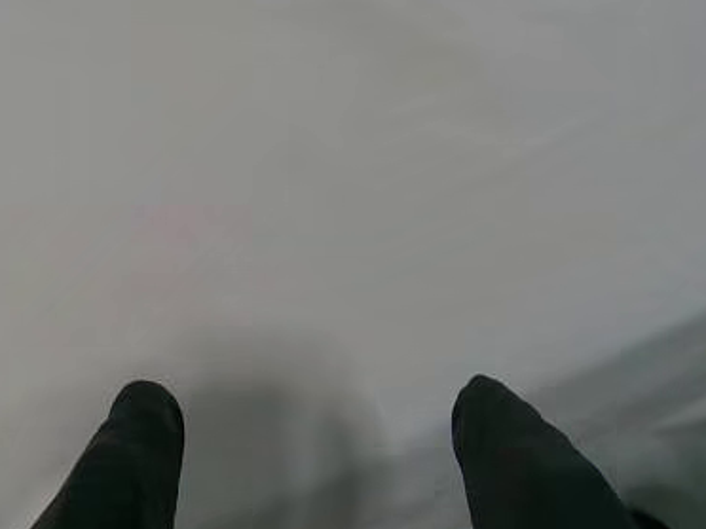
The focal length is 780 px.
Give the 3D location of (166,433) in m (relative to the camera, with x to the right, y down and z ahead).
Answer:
(-0.022, 0.020, 0.088)

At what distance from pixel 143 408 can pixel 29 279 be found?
18.4cm

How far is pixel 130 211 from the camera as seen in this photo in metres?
0.264

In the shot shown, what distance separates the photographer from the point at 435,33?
290 millimetres

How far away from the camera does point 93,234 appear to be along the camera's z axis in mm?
261

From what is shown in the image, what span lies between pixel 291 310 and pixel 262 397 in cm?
3.0

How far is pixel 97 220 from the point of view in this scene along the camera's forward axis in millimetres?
262

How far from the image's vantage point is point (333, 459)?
0.252 meters

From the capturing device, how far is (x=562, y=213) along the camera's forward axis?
0.272 m

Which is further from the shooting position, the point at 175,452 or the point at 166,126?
the point at 166,126

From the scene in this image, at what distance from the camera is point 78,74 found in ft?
0.913

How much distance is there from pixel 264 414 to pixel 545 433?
0.169m

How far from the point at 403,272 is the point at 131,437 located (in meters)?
0.186

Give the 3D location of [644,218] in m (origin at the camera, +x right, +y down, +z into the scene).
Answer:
(0.097, -0.015, 0.273)

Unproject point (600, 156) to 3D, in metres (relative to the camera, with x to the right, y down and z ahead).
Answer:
(0.084, -0.037, 0.279)

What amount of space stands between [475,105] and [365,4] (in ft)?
0.185

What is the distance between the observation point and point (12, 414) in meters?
0.242

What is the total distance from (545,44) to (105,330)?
18.6 cm

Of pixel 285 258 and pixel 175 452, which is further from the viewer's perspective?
pixel 285 258

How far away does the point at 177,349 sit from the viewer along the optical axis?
0.252 m
